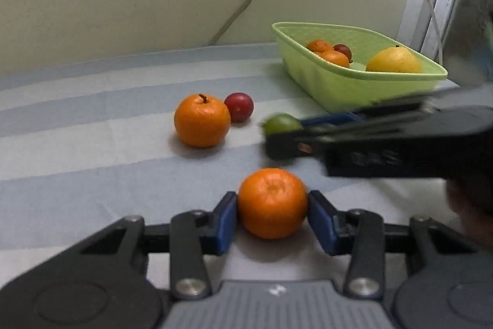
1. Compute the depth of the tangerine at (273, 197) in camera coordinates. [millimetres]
roughly 138 mm
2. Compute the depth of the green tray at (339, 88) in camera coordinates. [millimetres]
roughly 258 mm
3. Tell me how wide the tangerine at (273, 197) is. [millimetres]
roughly 35 mm
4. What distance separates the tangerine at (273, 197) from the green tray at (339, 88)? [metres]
roughly 0.15 m
